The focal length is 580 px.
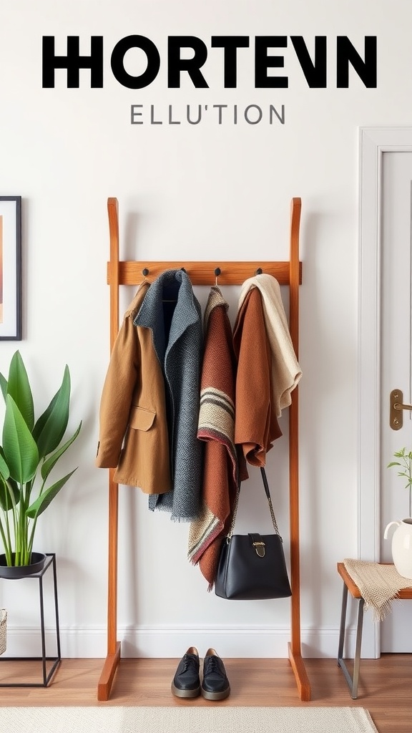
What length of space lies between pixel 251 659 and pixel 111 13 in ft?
8.00

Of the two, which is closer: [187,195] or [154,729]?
[154,729]

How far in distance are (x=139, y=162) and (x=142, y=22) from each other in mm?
507

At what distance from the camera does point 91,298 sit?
2.18 m

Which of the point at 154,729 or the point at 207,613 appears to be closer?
the point at 154,729

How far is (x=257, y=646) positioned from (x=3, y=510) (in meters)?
1.06

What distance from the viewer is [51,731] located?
1.73 meters

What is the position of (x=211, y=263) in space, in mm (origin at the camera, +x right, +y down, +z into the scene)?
(19, -373, 2115)

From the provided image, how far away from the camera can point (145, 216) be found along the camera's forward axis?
2.16 m

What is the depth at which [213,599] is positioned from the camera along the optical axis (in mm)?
2178

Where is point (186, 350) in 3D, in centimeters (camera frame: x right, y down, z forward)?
(-7, -5, 198)

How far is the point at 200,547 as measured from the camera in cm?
198

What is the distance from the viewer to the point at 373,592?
1.87m

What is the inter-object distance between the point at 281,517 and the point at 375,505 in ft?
1.15

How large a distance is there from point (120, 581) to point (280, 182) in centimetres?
160

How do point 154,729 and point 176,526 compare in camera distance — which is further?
point 176,526

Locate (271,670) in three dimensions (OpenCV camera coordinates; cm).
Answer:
(23, 108, 208)

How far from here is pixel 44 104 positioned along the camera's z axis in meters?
2.16

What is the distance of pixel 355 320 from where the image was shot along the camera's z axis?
85.7 inches

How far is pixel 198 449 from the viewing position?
1.96 meters

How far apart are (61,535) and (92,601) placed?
276 mm
